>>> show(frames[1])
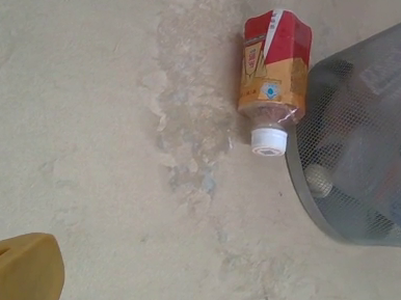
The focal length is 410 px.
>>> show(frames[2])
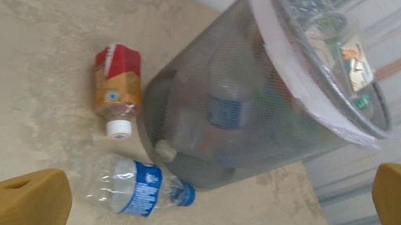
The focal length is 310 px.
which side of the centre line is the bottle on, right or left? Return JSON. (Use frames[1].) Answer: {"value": "right"}
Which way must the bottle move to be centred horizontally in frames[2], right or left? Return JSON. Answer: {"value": "right"}
